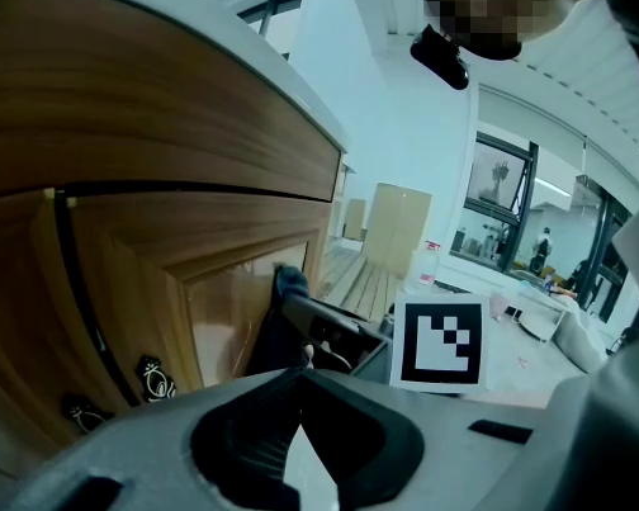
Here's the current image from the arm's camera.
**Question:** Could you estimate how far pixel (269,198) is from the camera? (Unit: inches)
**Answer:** Close to 5.5 in.

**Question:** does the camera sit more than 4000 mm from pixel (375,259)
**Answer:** no

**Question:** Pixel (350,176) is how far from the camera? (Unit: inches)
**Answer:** Estimated at 82.0 in.

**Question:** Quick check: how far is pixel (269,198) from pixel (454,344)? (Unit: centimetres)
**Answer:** They're about 16.1 cm apart.

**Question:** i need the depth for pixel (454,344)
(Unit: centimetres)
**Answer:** The camera is 10.1 cm from pixel (454,344).

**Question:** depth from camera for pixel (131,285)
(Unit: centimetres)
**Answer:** 5.8 cm.

